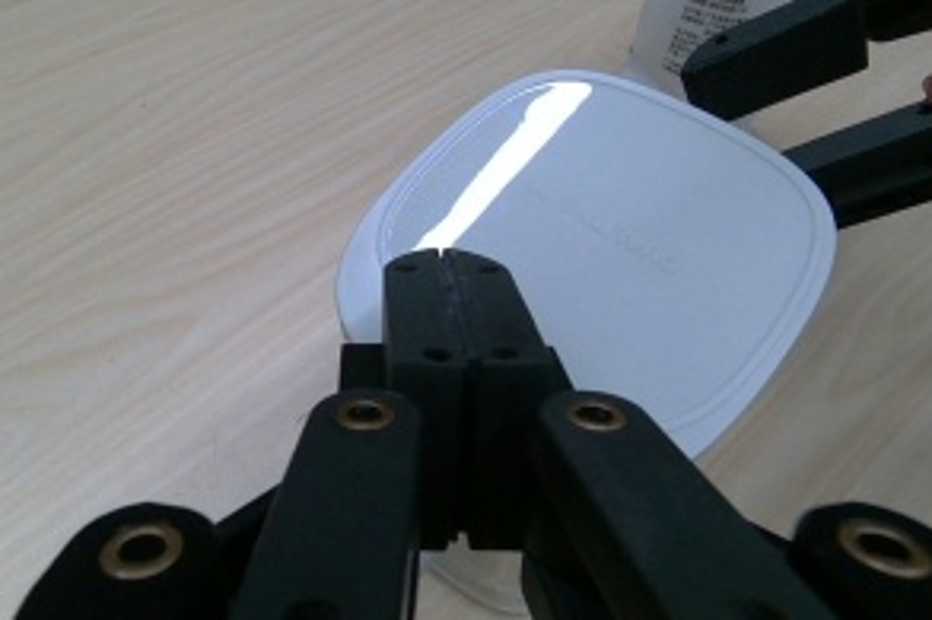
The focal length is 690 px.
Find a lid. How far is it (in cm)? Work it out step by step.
Position in the image: (653, 224)
Edges: (400, 179), (806, 317)
Size in pixels = √((806 − 400)² + (317 − 179)²) = 429 px
Actual size ≈ 7.2 cm
Distance from the camera = focal length × actual size ÷ size in pixels = 690 × 7.2 ÷ 429 = 11.6 cm
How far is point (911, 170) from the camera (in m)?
0.137
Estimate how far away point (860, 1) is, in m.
0.160
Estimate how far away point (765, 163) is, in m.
0.120
